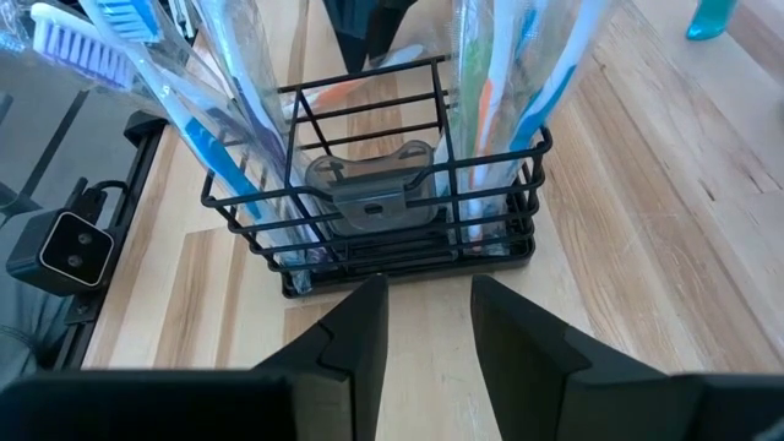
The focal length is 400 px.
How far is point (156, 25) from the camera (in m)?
0.12
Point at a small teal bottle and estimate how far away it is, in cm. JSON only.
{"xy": [701, 26], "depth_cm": 30.6}
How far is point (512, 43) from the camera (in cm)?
13.7
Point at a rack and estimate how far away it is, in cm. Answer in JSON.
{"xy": [412, 252], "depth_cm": 22.8}
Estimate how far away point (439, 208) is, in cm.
20.3
